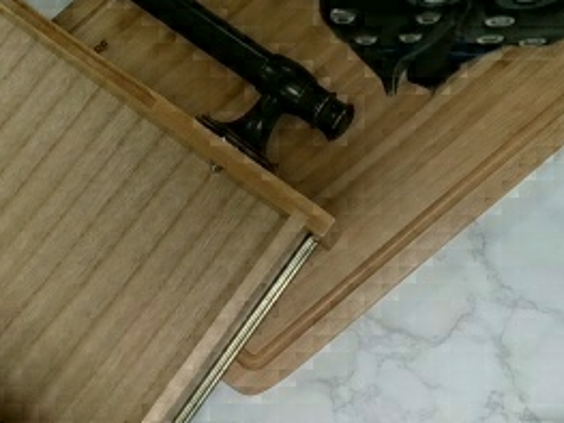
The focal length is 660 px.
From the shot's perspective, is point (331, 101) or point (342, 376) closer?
point (331, 101)

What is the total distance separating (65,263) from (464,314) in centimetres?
27.0

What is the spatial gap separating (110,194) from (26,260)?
0.07m

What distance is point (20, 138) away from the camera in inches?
18.36

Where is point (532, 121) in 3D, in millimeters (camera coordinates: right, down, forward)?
(161, -58, 426)

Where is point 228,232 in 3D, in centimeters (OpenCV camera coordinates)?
(-3.6, 1.4, 44.0)

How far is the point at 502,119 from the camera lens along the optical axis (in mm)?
429

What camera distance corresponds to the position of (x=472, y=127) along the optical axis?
1.413 ft

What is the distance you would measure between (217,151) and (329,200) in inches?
4.31

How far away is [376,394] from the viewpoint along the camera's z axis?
43.9 centimetres

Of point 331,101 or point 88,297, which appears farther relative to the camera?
point 88,297

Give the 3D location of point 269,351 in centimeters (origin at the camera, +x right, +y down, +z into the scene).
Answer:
(-0.8, 9.1, 43.4)

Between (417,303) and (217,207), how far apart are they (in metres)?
0.15

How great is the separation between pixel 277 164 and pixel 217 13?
0.11 metres

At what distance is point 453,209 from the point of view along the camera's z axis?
42.9cm

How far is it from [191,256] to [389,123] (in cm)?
15.8

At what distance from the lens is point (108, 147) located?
0.46 metres

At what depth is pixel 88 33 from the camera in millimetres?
474

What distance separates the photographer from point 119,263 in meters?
0.45

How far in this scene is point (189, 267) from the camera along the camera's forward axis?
440 mm
